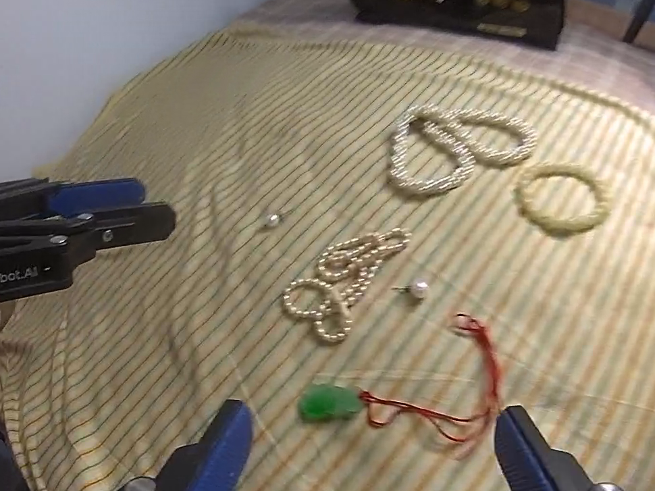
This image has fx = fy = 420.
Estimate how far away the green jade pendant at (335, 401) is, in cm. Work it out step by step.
Real size ≈ 3.1 cm
Opposite edges: (297, 405), (360, 399)
Size in the image = sqrt((360 - 297)^2 + (405 - 399)^2) = 63 px
Distance from the camera = focal length * real size / size in the image = 420 * 3.1 / 63 = 20.7 cm
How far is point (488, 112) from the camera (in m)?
0.281
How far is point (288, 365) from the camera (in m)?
0.208
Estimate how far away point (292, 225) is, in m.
0.253
